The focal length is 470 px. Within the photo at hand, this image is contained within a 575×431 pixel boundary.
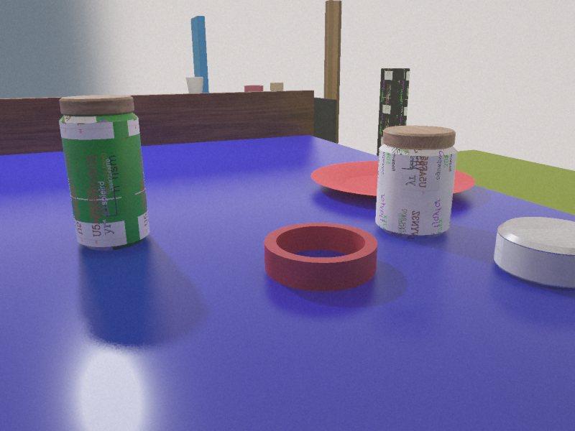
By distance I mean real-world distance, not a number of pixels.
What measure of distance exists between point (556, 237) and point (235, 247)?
276 mm

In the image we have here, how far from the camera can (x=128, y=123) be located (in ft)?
1.396

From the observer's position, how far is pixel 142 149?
0.996 m

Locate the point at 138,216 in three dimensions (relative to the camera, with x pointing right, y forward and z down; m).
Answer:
(-0.143, 0.452, 0.001)

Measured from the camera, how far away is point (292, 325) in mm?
316

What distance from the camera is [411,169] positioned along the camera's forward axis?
44.7cm

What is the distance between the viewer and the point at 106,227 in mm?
435

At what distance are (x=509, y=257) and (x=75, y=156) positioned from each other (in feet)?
1.245

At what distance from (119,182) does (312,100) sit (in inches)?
31.74

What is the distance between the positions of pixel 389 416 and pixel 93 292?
0.245 meters

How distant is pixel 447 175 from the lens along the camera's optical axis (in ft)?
1.489

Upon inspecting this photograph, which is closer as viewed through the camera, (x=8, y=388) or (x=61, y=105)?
(x=8, y=388)

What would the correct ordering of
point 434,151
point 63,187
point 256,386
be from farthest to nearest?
point 63,187, point 434,151, point 256,386

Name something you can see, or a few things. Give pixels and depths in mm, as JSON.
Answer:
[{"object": "jar", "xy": [415, 180], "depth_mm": 449}]

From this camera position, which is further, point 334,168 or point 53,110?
point 53,110

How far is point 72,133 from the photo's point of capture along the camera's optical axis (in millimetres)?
411

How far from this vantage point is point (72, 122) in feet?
1.337

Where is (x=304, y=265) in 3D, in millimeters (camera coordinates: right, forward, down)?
(13, 359, 38)
